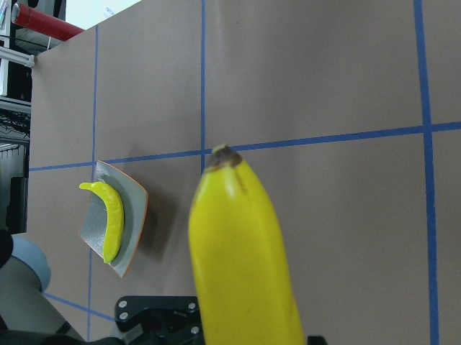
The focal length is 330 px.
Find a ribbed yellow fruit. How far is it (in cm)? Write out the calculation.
Location: (247, 302)
Edges: (192, 261), (282, 241)
Span in pixels = sqrt((282 - 192)^2 + (261 - 241)^2) = 92 px
Real span: about 3.6 cm
Depth = focal length * real span / span in pixels = 330 * 3.6 / 92 = 12.9 cm
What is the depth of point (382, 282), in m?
0.471
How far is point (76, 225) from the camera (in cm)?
96.0
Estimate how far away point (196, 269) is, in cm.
12.8
